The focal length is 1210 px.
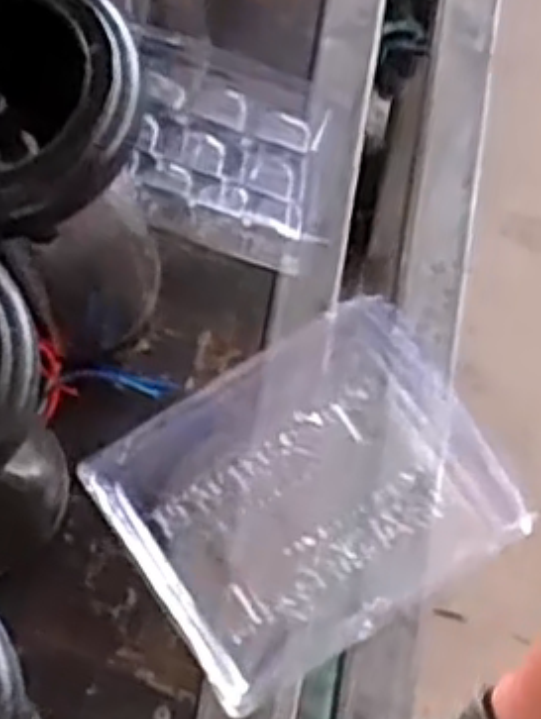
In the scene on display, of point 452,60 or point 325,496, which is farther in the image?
point 452,60

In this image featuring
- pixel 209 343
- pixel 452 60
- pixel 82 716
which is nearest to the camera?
pixel 82 716

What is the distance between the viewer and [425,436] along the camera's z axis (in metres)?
0.62

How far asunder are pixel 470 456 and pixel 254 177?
0.18 m

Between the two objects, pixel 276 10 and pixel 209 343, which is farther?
pixel 276 10

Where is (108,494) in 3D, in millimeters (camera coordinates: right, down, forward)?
(-80, 66, 588)

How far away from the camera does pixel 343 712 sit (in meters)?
0.57

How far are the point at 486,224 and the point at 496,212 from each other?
2.0cm

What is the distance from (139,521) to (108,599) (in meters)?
0.05

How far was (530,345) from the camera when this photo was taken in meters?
1.53

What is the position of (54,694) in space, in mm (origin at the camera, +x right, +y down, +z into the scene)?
(-106, 164, 580)

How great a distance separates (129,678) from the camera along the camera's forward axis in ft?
1.91

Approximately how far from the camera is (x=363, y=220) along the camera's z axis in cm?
137.0

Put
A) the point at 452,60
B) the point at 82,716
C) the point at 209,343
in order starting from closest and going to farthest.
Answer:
the point at 82,716 < the point at 209,343 < the point at 452,60

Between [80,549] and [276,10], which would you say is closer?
[80,549]

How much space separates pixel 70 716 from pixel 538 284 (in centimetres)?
110.7

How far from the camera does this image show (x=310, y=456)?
622mm

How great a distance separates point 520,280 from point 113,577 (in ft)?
3.45

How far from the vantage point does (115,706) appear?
0.58 meters

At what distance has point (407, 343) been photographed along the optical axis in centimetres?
62.2

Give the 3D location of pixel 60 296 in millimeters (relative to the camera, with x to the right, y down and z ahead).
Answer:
(-105, -31, 604)

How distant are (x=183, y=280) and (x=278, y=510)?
0.442 feet

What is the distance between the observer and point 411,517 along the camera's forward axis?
61.1 centimetres
